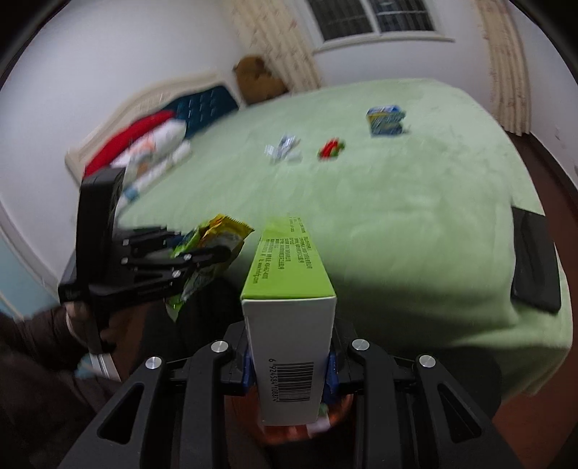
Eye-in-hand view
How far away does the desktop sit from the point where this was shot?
This photo doesn't show any desktop.
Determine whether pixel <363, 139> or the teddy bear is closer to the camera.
Pixel <363, 139>.
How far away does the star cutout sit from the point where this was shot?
I'd need a view that shows the star cutout, and this one doesn't.
